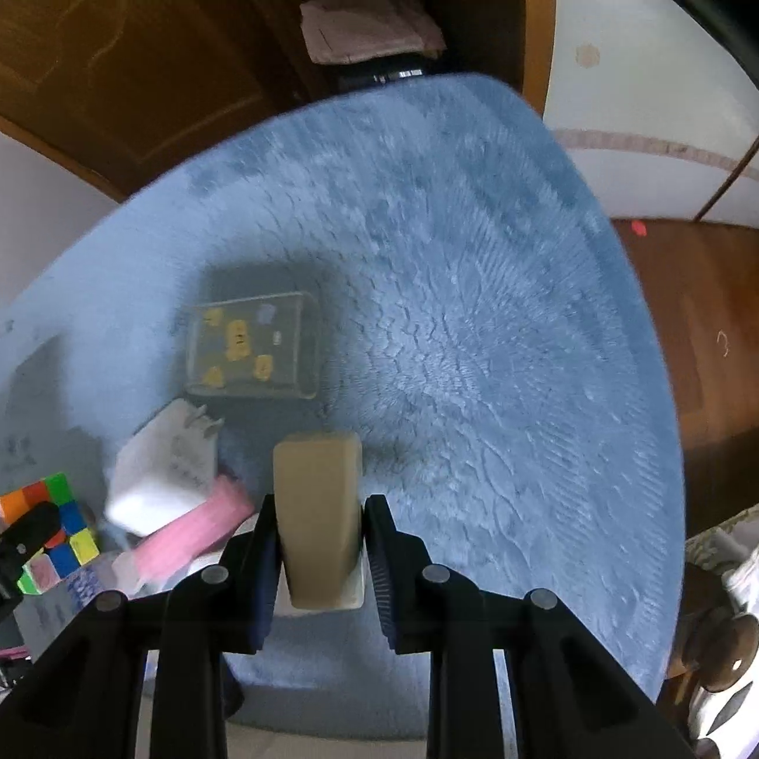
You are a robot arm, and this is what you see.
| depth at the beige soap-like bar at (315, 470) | 10.1 centimetres |
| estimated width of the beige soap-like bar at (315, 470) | 2.5 centimetres |
